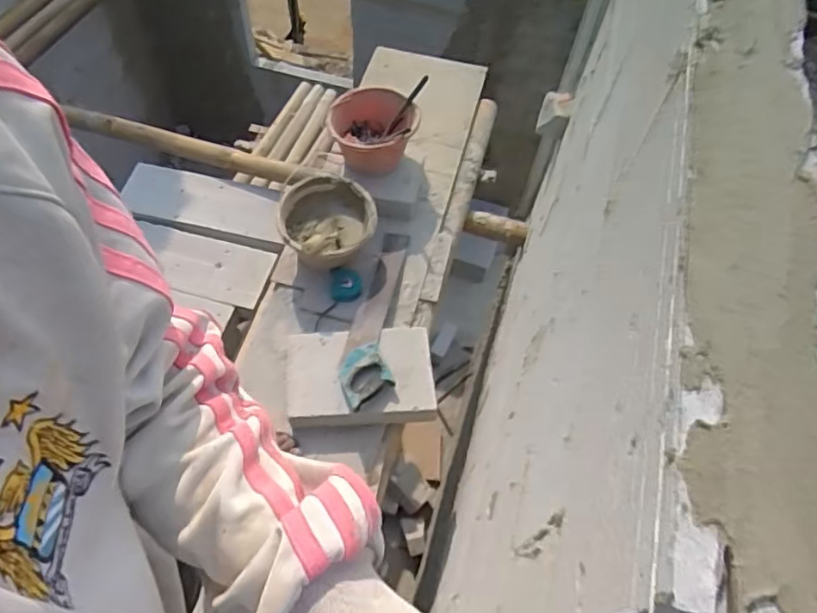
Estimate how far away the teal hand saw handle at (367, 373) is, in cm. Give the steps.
Edges: (350, 350), (373, 398)
Actual size ≈ 11.9 cm
Size in pixels = √((373 - 350)² + (398 - 350)²) = 53 px
Focal length ≈ 610 px
Depth = focal length × actual size / size in pixels = 610 × 11.9 / 53 = 137.0 cm
